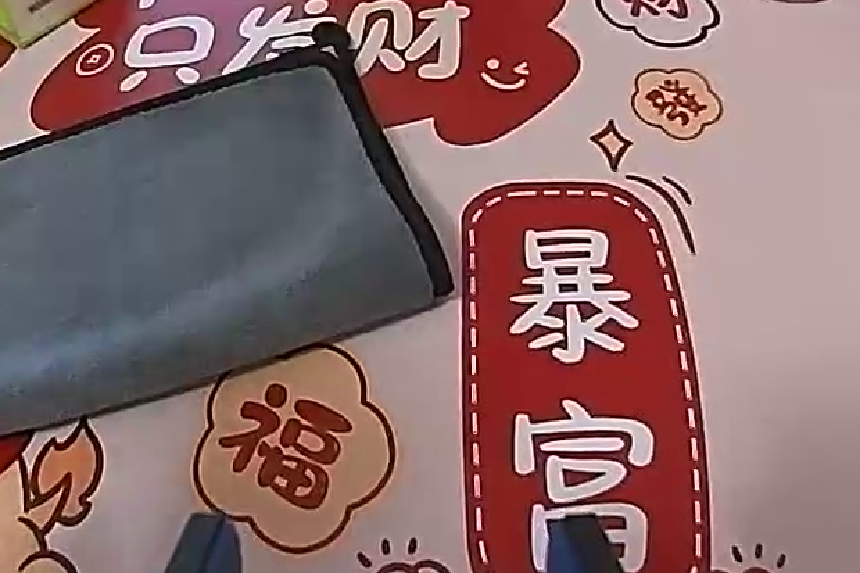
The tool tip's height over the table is 177 mm.
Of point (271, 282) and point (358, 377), point (358, 377) is lower.
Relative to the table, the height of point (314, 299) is 23 mm.
